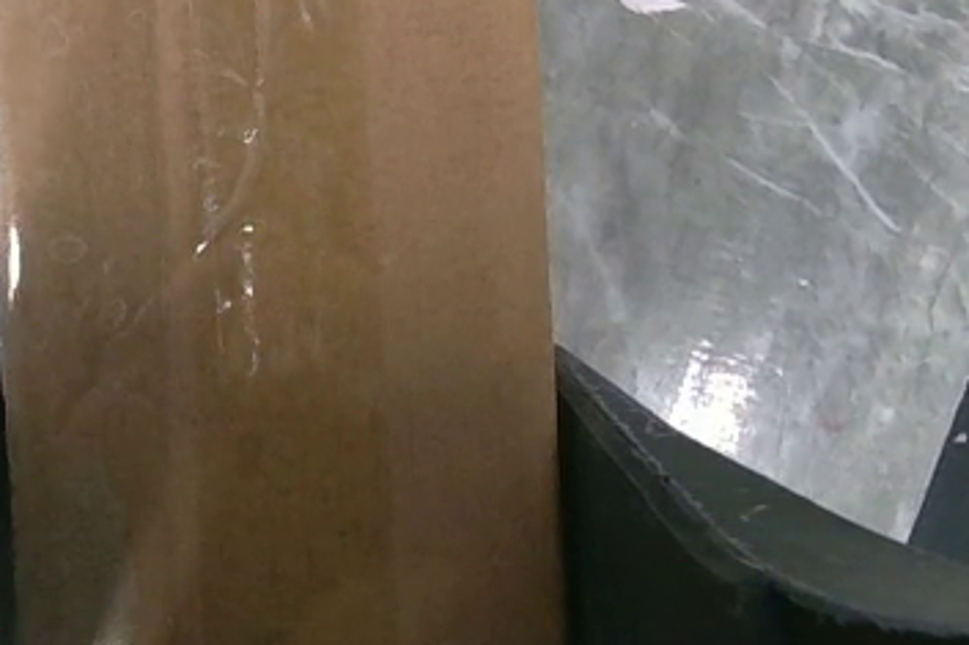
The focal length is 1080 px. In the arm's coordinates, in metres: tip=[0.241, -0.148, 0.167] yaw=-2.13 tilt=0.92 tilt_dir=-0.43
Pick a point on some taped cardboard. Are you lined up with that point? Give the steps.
Taped cardboard: at (270, 89)
Going straight down, the gripper lands at: (294, 367)
Offset right in the image ≈ 0.003 m
Offset up in the image ≈ 0.033 m
Image right, in the arm's axes = (cos(yaw), sin(yaw)) = (cos(-2.13), sin(-2.13)) = (-0.531, -0.848)
Image up, in the arm's axes = (-sin(yaw), cos(yaw)) = (0.848, -0.531)
Move = offset right × image right + offset up × image up = 0.003 × (-0.531, -0.848) + 0.033 × (0.848, -0.531) = (0.026, -0.020) m
New position = tip + move = (0.241, -0.148) + (0.026, -0.020) = (0.267, -0.168) m
Length of the move = √(0.026² + (-0.020)²) = 0.033 m
Lined up (within 0.02 m)? 0.033 ≥ 0.02, so no
